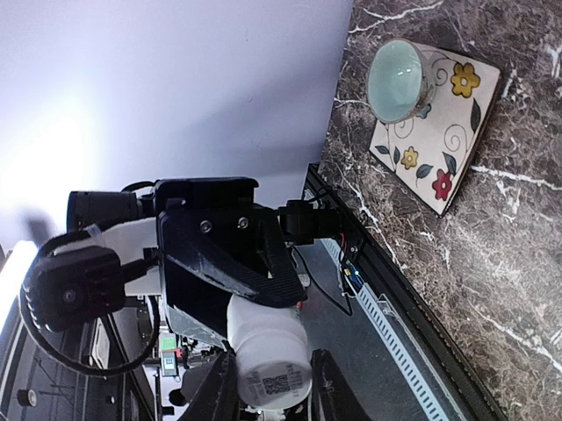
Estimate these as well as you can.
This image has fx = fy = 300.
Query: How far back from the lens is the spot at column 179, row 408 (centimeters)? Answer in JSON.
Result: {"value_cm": 273.8}
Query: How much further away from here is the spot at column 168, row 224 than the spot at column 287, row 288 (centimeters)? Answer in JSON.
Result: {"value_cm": 3.3}
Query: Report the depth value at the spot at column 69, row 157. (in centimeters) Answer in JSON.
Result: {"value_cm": 61.1}
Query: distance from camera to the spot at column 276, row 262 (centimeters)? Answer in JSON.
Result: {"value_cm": 13.1}
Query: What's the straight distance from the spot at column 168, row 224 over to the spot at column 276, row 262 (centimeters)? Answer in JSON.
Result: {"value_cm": 5.8}
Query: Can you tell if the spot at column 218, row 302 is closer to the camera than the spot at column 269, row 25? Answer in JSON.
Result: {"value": true}
